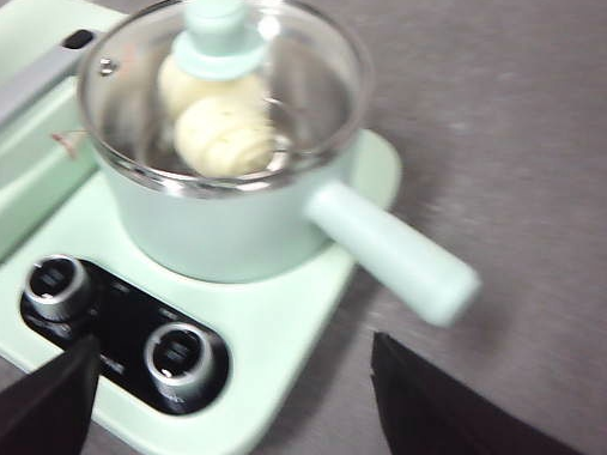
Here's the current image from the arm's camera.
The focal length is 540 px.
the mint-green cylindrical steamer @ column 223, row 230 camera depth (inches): 10.7
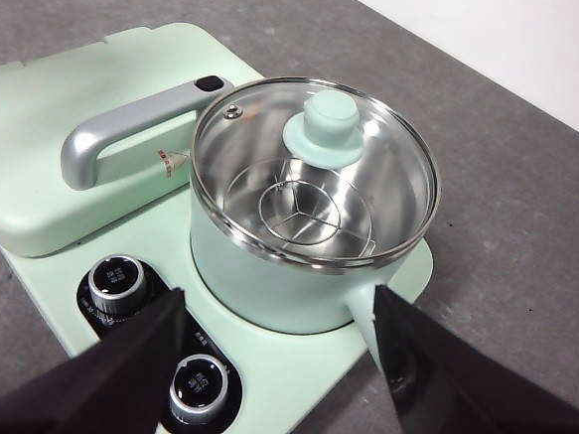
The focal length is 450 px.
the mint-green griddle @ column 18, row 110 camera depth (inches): 13.3
